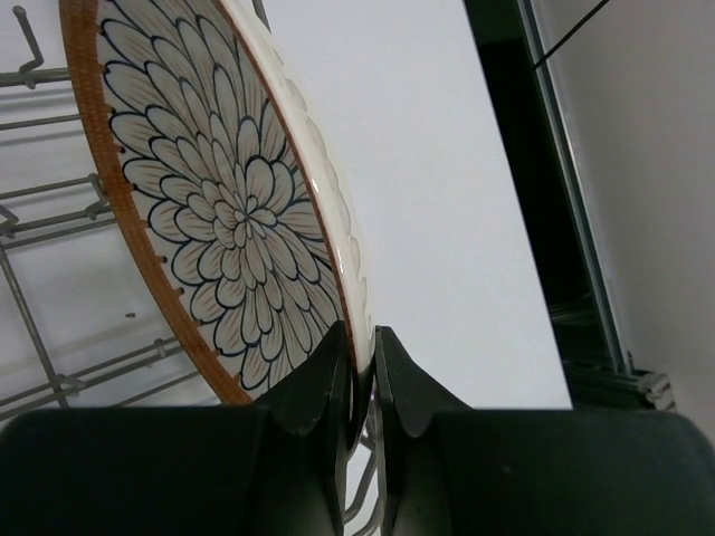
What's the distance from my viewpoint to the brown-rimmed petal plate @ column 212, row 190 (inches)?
8.0
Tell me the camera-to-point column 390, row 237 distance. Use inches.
16.4
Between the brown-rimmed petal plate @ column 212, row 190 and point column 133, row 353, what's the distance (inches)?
6.6
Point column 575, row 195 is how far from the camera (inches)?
25.5
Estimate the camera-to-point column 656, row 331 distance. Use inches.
24.8
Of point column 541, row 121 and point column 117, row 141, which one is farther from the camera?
point column 541, row 121
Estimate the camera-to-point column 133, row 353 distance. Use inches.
12.1
